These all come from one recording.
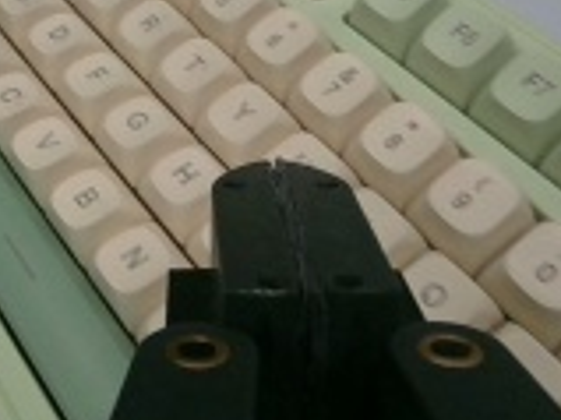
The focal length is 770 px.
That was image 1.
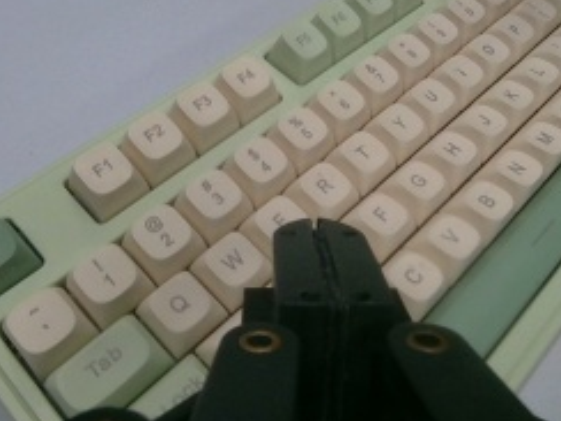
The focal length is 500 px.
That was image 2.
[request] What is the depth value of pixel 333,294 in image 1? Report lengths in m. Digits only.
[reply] 0.075
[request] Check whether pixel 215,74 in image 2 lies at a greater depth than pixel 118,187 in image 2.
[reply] yes
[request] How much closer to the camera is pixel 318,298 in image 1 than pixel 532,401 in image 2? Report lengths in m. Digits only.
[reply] 0.076
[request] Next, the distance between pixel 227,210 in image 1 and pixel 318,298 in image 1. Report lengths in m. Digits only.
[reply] 0.022
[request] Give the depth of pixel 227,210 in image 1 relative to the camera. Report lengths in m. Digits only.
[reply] 0.092
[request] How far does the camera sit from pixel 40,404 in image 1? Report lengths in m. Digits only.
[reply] 0.140
